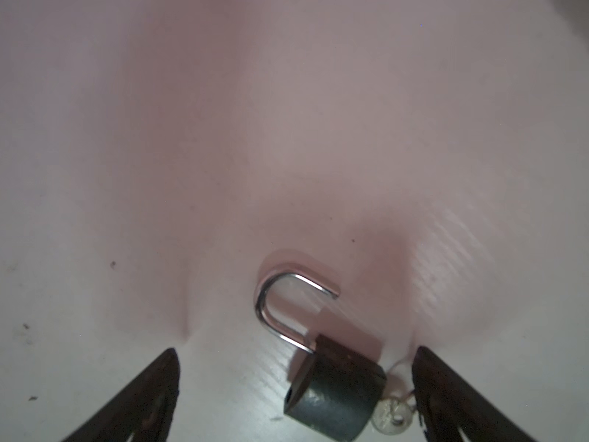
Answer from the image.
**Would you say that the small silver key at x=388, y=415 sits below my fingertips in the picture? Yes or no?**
Yes.

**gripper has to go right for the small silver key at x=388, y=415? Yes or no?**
yes

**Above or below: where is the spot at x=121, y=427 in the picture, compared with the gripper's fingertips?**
In the picture, the spot at x=121, y=427 is below the gripper's fingertips.

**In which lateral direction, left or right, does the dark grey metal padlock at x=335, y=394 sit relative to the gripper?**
Looks like right.

